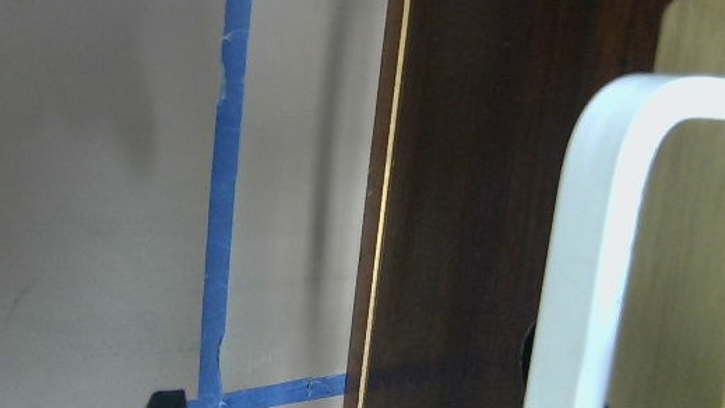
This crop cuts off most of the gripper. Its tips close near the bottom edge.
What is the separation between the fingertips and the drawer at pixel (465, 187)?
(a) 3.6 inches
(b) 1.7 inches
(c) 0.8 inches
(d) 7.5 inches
a
